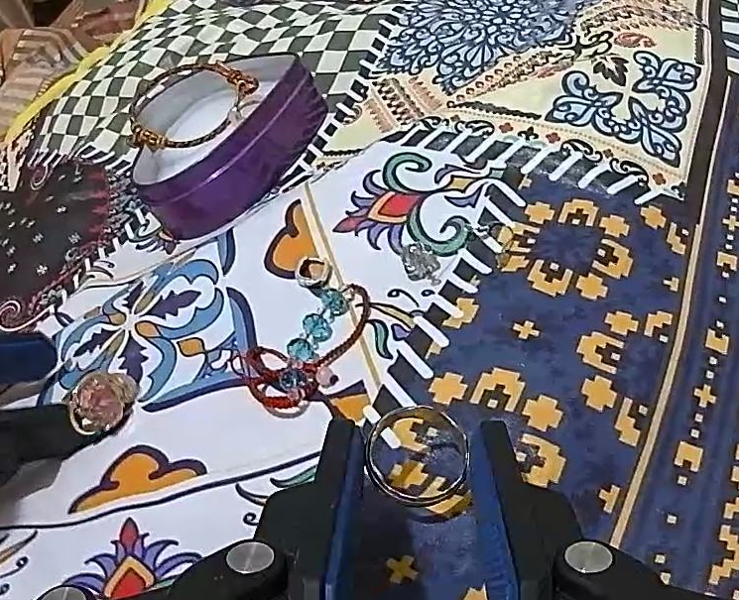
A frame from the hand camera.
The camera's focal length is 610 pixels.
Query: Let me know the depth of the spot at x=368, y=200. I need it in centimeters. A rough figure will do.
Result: 20 centimeters
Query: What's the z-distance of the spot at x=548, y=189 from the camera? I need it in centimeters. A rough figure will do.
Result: 19 centimeters
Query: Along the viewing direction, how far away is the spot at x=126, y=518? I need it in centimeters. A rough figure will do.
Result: 14 centimeters
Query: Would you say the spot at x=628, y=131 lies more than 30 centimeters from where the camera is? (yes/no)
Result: no
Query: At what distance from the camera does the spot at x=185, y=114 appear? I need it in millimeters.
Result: 297 millimeters
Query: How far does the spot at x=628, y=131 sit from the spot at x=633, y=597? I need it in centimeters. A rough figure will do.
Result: 18 centimeters
